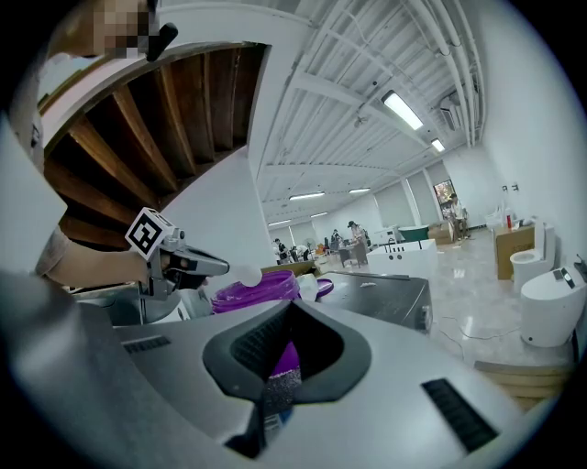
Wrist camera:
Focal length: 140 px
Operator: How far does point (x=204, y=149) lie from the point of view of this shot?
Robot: That's 3.8 ft.
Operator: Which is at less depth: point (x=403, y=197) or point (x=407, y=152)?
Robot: It's point (x=407, y=152).
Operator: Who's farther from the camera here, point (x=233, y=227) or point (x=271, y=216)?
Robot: The farther one is point (x=271, y=216).
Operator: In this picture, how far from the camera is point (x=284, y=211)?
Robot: Maybe 14.5 ft.
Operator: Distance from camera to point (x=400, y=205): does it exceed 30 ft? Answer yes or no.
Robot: no
